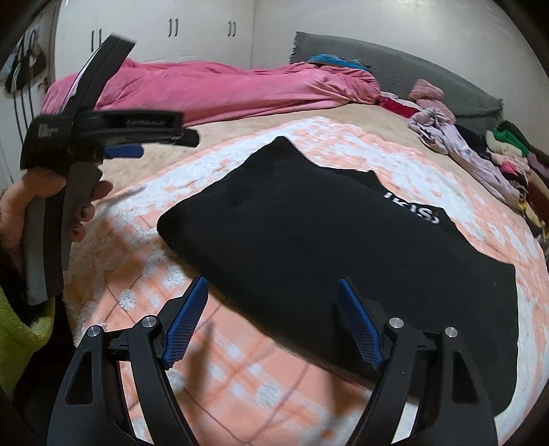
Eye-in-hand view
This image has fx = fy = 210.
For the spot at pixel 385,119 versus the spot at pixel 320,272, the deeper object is the spot at pixel 385,119.
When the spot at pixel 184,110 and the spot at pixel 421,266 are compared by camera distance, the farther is the spot at pixel 184,110.
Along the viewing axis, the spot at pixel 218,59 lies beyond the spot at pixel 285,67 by 0.654 metres.
